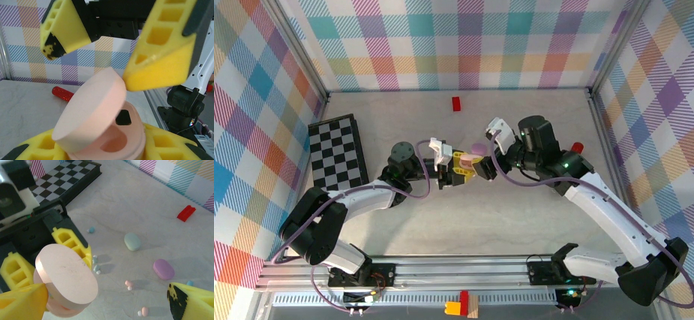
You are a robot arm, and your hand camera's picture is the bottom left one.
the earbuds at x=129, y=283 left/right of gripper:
right
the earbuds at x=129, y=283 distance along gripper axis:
196 mm
